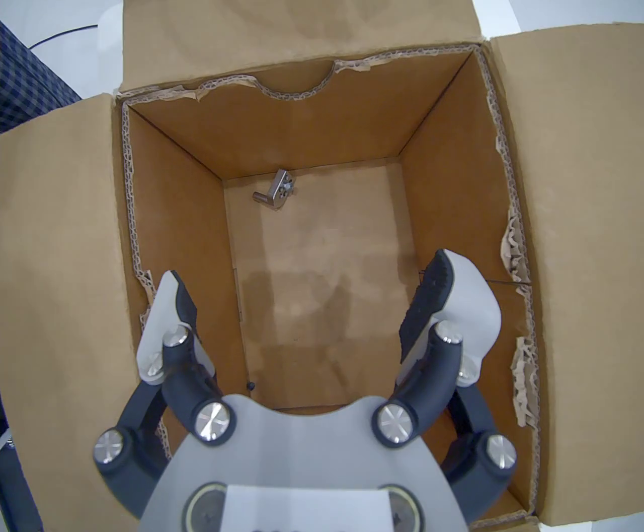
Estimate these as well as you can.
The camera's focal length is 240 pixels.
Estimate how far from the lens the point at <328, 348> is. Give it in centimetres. 28.4 cm
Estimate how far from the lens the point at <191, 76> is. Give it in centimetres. 14.1 cm
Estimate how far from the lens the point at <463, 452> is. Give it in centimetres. 6.1 cm
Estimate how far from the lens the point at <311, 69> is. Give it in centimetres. 14.4 cm
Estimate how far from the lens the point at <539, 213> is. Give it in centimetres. 12.2 cm
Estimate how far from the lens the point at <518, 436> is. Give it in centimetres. 14.0 cm
